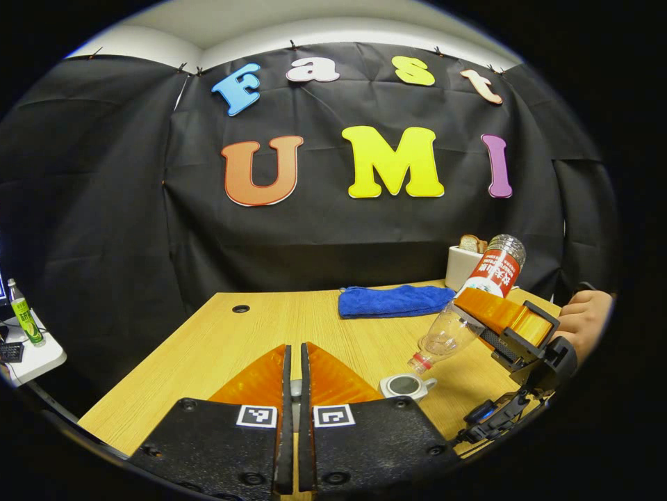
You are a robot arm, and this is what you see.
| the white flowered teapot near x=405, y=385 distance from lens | 22.9 cm |
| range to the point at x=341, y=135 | 66.6 cm |
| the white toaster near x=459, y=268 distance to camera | 63.0 cm |
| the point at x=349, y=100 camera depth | 64.5 cm |
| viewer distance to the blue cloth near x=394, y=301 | 56.3 cm |
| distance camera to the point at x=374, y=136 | 65.9 cm |
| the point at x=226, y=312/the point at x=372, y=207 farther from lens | the point at x=372, y=207 |
